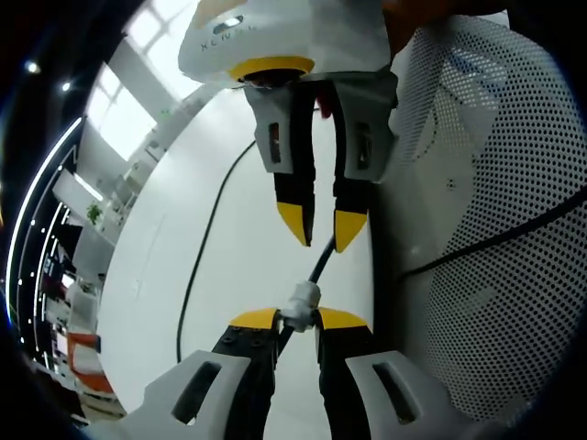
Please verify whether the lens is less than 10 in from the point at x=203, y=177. No.
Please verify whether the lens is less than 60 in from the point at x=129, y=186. No.
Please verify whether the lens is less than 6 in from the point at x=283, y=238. No.
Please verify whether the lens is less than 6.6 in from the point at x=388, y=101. Yes.
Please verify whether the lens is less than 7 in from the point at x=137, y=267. No.
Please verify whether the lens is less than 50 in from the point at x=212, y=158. Yes.
